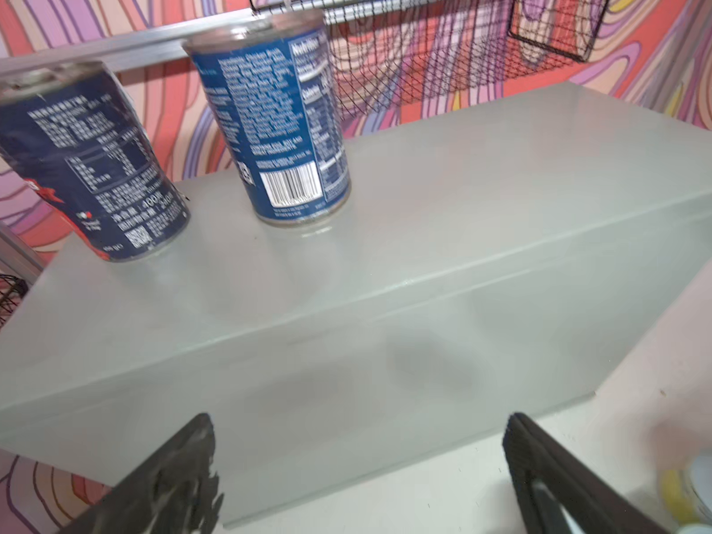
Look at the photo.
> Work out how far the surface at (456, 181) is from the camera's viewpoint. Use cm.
23.4
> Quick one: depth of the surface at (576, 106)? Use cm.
29.1
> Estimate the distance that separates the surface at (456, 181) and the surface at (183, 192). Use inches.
9.9
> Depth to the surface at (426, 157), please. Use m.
0.268
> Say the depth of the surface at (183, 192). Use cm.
29.0
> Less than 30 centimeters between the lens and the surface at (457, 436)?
nope
